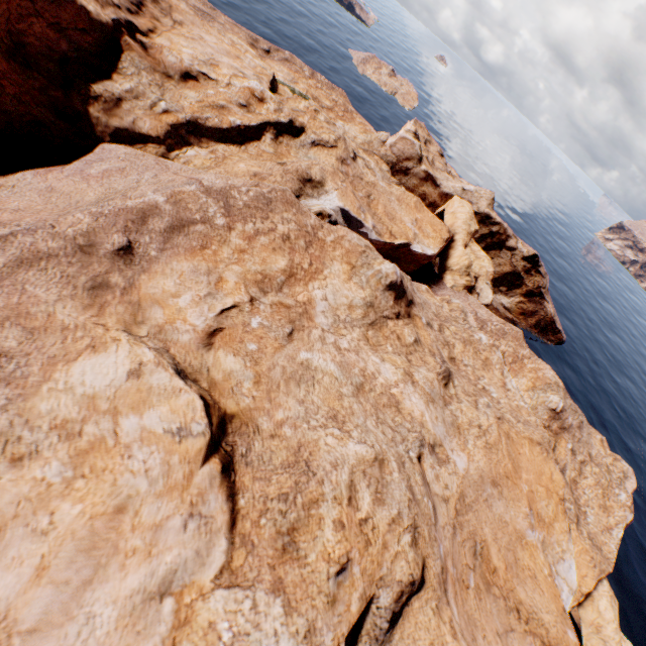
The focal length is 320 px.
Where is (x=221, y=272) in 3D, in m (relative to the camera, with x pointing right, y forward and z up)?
(-6.22, 19.80, 3.12)

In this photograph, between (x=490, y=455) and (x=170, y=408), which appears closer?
(x=170, y=408)

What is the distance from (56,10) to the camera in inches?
840

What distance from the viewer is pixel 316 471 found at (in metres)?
14.4

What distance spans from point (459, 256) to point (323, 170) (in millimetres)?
25907

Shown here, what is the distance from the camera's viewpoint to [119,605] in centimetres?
1009

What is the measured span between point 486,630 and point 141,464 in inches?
717

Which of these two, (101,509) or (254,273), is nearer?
(101,509)

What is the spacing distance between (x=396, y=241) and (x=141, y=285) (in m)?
27.0

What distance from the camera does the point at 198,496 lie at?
12.6m

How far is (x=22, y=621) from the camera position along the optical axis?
8.98 meters

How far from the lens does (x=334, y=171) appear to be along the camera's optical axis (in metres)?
32.8

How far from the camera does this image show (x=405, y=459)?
701 inches

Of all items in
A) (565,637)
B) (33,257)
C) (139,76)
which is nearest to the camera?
(33,257)

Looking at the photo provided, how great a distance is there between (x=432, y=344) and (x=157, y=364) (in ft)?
72.2

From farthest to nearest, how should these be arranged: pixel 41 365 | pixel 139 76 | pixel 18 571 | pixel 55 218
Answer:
pixel 139 76 → pixel 55 218 → pixel 41 365 → pixel 18 571

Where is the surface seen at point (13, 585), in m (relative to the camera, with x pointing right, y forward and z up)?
(-8.81, 9.20, -7.49)

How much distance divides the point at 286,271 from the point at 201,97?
70.4 ft

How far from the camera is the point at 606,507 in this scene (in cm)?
3453

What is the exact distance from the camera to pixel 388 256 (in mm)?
40125

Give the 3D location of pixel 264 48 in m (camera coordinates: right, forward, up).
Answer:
(-9.02, 50.19, 42.58)

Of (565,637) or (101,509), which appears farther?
(565,637)

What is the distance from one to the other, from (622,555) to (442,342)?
41.2 metres
